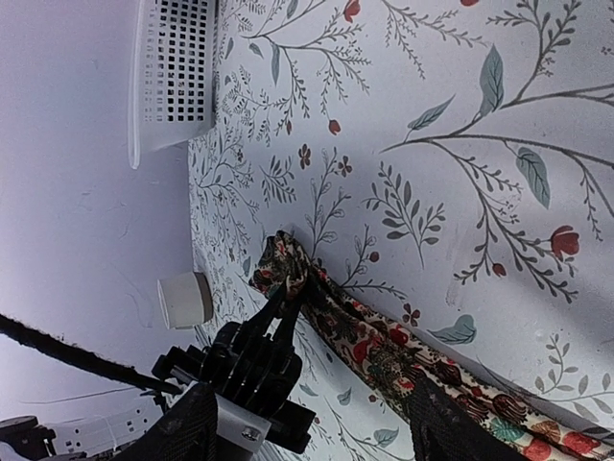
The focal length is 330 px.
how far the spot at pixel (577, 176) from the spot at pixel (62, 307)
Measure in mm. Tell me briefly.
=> approx 777 mm
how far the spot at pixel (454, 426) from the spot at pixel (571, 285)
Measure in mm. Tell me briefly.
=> approx 70 mm
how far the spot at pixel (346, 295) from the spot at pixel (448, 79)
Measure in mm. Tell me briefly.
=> approx 138 mm
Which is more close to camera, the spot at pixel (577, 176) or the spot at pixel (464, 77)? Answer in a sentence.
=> The spot at pixel (577, 176) is in front.
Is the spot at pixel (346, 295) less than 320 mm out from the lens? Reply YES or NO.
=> YES
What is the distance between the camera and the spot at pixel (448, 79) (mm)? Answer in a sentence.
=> The depth is 123 mm.
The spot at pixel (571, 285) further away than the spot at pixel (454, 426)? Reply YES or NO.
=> YES
